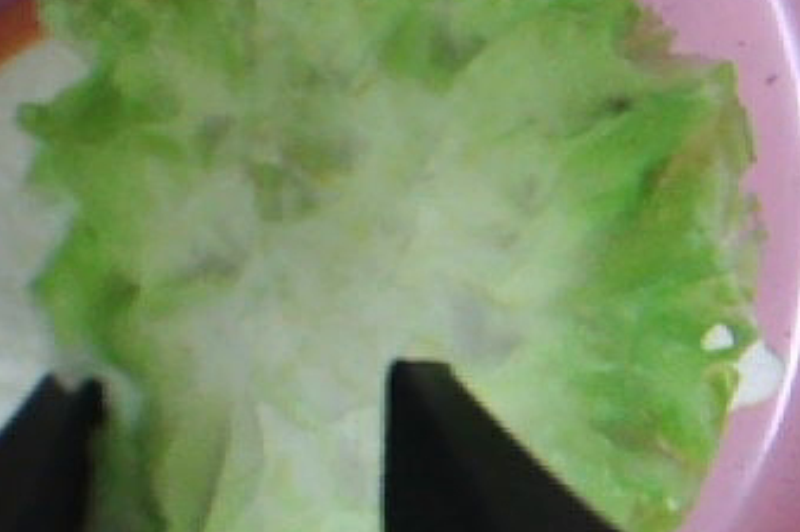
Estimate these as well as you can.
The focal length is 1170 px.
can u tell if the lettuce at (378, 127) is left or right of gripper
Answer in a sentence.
To reach the lettuce at (378, 127), the hand has to go right.

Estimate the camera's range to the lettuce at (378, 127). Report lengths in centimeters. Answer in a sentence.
The camera sees the lettuce at (378, 127) at a depth of 11.7 cm.

